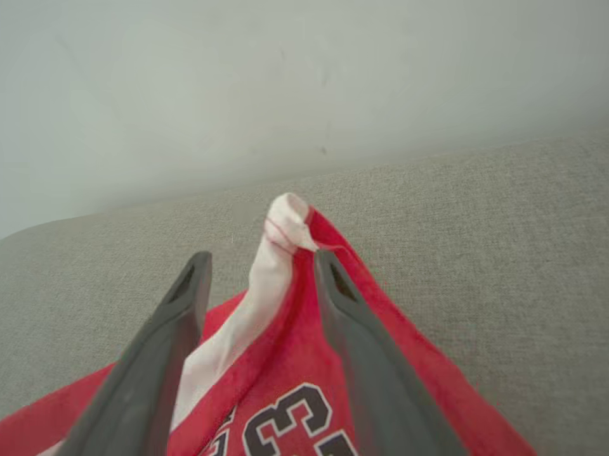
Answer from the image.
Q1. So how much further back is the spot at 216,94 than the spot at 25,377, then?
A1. 17.4 cm

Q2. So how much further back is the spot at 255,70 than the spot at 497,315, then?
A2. 22.2 cm

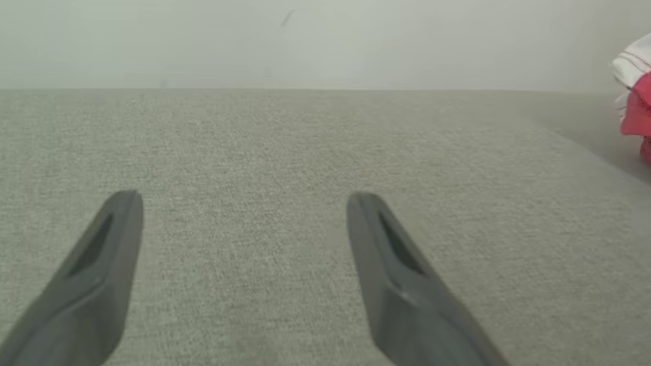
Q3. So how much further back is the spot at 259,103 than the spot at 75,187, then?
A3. 12.8 cm

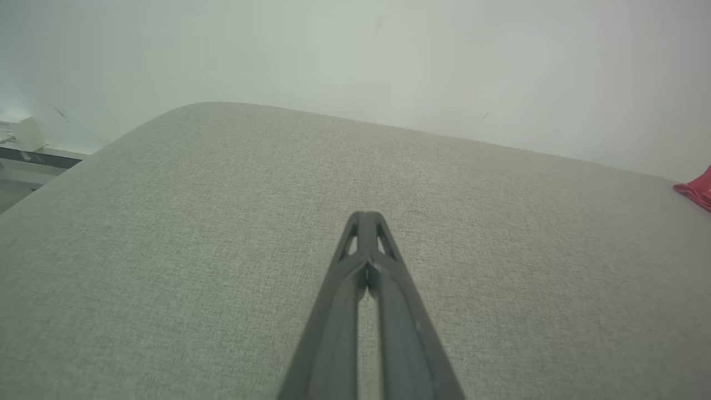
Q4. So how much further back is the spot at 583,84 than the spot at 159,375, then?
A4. 41.6 cm

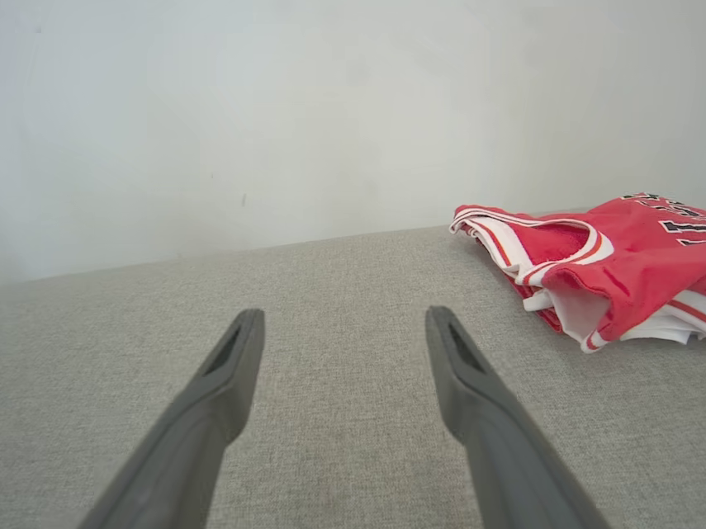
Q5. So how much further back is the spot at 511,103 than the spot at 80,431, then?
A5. 33.3 cm

